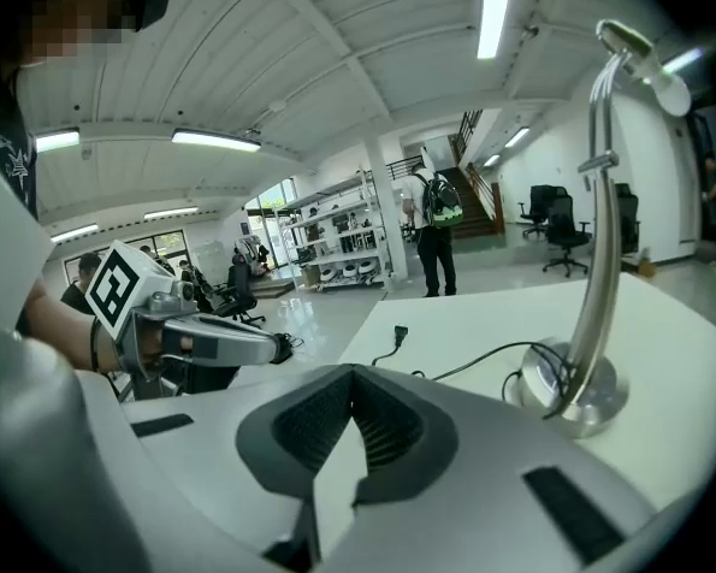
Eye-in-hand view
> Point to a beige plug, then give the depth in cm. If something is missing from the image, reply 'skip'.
skip
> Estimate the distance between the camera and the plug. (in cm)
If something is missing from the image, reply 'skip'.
34 cm
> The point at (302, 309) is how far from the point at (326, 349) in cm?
119 cm
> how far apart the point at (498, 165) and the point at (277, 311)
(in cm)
685 cm
